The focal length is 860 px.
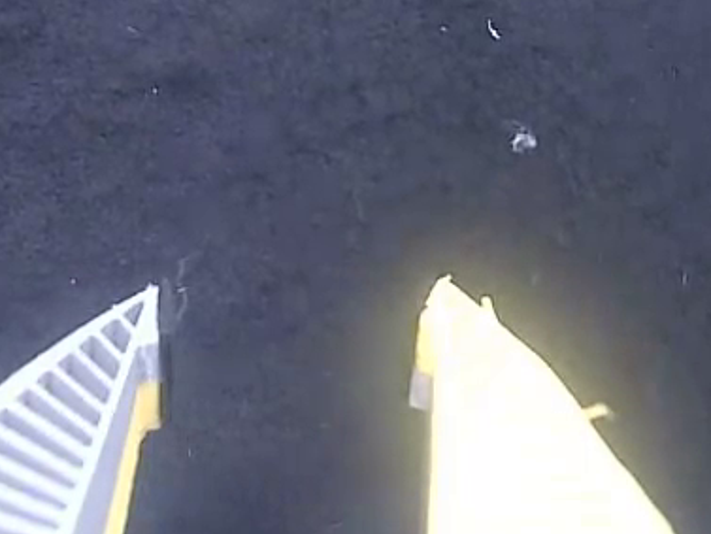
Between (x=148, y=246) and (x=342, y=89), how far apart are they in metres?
0.077

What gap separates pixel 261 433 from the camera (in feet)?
0.706

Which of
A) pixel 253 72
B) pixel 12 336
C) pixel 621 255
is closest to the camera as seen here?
pixel 12 336

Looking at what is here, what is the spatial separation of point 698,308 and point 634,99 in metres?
0.072

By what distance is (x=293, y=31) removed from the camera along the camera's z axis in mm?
248

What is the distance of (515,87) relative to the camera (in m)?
0.279

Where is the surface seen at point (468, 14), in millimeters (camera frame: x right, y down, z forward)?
(37, -82, 279)

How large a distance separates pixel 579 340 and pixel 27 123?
169 millimetres

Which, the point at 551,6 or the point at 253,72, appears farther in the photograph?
the point at 551,6

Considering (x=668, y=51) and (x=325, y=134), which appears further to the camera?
(x=668, y=51)

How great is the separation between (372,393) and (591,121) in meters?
0.124

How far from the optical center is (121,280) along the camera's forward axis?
0.209 metres

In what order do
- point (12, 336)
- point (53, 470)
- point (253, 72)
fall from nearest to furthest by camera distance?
1. point (53, 470)
2. point (12, 336)
3. point (253, 72)

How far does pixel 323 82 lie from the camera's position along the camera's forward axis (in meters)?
0.248

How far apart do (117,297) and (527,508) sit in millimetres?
138

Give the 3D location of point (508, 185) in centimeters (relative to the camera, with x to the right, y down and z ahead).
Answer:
(4.6, -2.5, 26.8)

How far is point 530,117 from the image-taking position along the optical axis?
0.279m

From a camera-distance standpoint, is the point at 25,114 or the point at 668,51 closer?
the point at 25,114

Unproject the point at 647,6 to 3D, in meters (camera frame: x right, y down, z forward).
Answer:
(0.105, -0.094, 0.317)

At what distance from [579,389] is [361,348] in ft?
0.228

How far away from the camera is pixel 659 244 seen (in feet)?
0.947

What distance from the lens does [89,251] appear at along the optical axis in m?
0.207

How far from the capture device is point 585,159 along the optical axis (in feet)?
0.933
